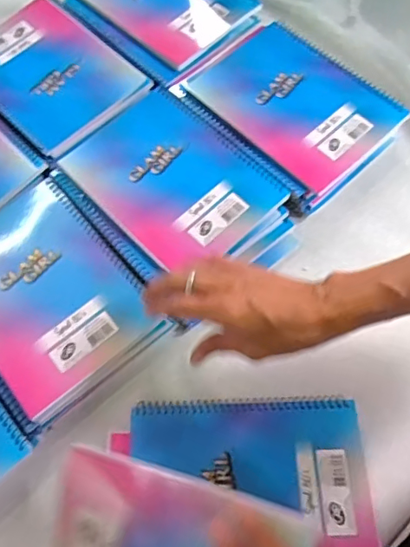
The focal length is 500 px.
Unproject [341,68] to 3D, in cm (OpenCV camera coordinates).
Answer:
(15.5, -23.4, 57.5)

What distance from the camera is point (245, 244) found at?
50.0 centimetres

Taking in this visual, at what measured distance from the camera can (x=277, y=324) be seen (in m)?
0.369

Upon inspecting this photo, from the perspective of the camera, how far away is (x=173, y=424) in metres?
0.446

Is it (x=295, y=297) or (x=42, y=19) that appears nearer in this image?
(x=295, y=297)

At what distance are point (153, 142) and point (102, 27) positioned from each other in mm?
195

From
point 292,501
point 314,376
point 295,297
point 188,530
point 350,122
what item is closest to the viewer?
point 188,530

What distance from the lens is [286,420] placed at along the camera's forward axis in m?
0.449

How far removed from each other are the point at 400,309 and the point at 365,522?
181 millimetres

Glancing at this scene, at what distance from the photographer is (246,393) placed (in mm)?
461

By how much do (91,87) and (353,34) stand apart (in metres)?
0.336

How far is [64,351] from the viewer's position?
1.495 ft

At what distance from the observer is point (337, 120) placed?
54.7 centimetres

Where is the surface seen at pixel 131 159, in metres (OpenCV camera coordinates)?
(-0.078, -0.121, 0.530)

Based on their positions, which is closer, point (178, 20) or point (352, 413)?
point (352, 413)

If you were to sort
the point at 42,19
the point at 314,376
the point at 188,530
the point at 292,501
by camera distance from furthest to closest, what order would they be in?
the point at 42,19 > the point at 314,376 > the point at 292,501 > the point at 188,530

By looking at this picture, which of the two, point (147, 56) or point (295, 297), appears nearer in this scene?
point (295, 297)

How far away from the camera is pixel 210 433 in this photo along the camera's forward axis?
0.444 meters

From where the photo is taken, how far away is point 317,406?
0.454 meters

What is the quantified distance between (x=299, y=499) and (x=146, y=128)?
38.9 cm

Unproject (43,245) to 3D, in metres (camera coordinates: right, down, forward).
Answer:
(-0.161, -0.028, 0.498)

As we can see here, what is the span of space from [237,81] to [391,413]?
379 mm

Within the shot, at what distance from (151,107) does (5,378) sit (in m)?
0.323
